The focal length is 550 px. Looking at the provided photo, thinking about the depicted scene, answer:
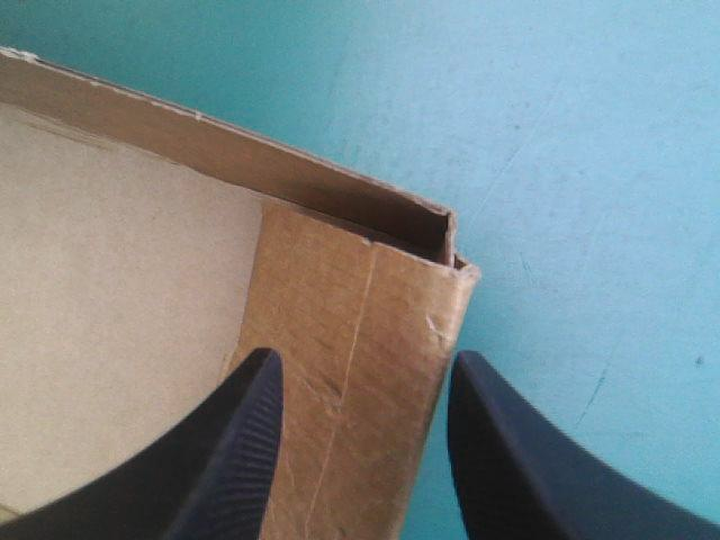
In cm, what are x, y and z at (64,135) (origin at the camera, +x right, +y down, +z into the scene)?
(-12.8, -4.7, 24.3)

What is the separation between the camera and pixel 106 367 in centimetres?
24.4

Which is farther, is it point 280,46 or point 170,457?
point 280,46

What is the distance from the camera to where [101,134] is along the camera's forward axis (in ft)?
0.77

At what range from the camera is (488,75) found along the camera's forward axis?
0.23m

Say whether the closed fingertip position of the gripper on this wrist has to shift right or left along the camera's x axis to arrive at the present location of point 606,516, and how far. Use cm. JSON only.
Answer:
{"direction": "right", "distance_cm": 2.7}

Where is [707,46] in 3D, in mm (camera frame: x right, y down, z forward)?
(136, -77, 218)

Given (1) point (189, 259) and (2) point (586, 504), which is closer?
(2) point (586, 504)

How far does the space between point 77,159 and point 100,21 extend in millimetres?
60

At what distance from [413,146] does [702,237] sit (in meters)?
0.12

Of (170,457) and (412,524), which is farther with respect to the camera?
(412,524)

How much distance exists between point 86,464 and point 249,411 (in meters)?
0.20

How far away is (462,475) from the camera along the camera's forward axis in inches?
4.19

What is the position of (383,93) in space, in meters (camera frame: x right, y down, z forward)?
(0.010, -0.062, 0.232)

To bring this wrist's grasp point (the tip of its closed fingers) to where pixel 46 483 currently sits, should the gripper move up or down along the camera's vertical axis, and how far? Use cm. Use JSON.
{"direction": "down", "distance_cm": 7.4}

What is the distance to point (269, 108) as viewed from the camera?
0.775ft

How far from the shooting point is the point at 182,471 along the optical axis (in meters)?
0.07

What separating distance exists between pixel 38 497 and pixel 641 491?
265 millimetres

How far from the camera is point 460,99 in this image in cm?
22.9

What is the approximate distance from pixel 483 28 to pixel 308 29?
2.83 inches

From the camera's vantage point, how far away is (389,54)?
231mm

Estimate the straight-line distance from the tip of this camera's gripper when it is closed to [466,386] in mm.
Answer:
27

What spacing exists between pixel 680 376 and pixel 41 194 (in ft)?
0.91

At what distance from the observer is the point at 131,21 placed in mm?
241

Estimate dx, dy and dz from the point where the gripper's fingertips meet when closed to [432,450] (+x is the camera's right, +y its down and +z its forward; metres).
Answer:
(0.030, 0.055, 0.113)
